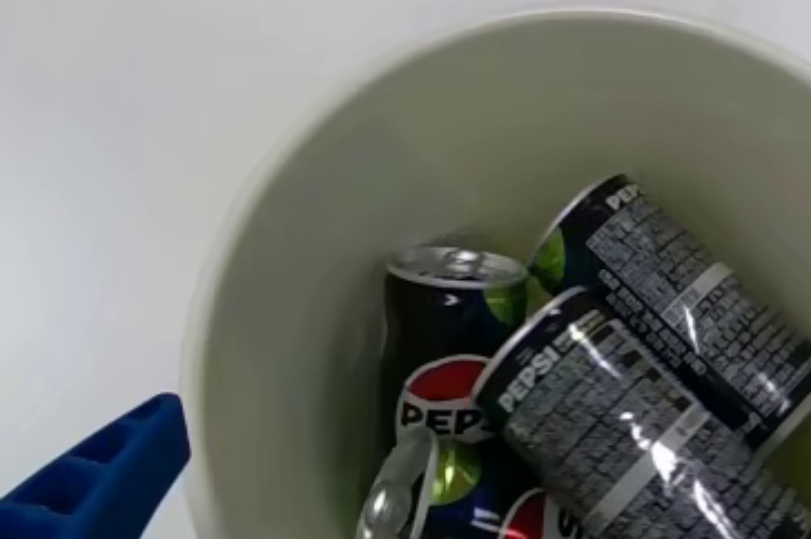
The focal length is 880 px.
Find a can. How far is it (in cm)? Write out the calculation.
Pixel: (689, 511)
Endpoints: (589, 532), (710, 413)
Apparent span = sqrt((710 - 589)^2 + (532 - 413)^2) = 170 px
Physical span: about 5.0 cm
Distance from the camera = focal length * physical span / apparent span = 880 * 5.0 / 170 = 25.9 cm
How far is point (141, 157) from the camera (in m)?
0.50
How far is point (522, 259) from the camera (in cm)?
34.9
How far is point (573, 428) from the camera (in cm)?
26.3
